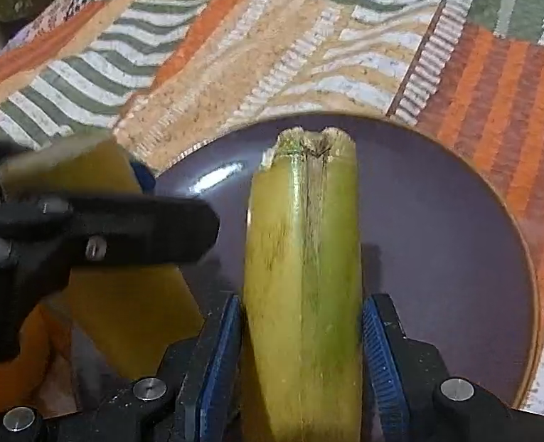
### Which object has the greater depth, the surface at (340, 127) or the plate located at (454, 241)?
The surface at (340, 127) sits farther back.

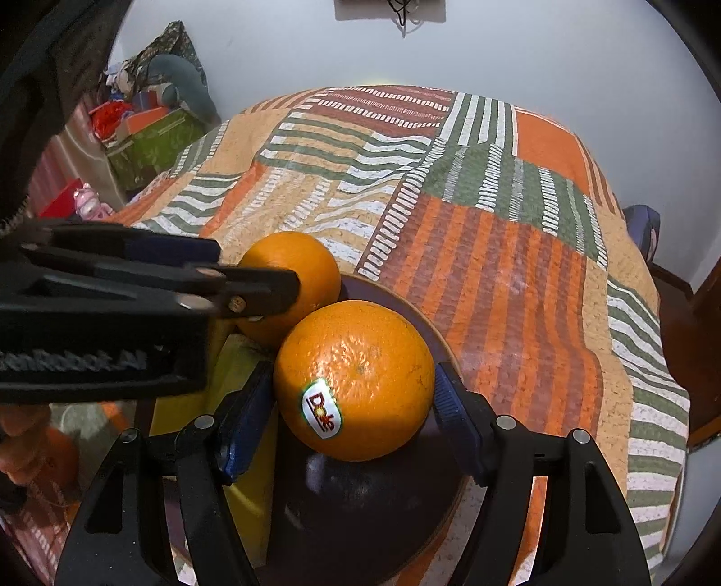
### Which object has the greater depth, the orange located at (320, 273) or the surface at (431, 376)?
The orange located at (320, 273) sits farther back.

